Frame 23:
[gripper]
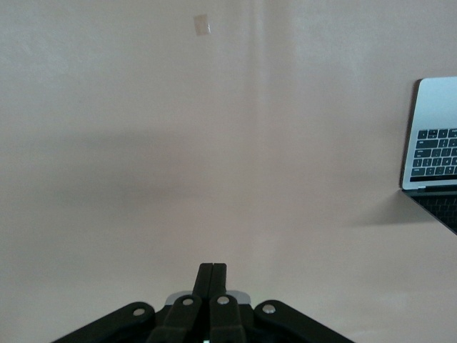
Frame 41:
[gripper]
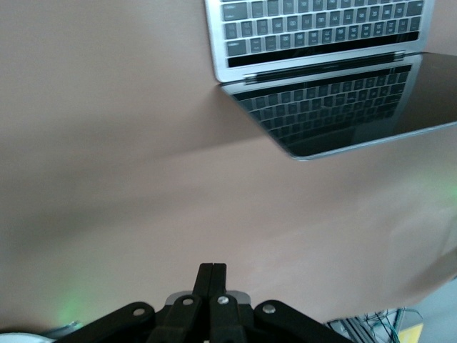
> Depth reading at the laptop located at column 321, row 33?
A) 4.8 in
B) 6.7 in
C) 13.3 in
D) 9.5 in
C)
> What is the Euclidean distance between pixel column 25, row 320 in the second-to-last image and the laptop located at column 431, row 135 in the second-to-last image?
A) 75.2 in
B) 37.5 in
B)
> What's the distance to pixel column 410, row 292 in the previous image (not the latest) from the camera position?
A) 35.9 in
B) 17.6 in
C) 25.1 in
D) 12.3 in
C)
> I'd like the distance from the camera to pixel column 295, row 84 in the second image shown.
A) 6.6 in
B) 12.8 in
B)
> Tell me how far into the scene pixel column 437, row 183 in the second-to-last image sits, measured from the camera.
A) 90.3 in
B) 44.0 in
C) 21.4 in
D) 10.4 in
C)
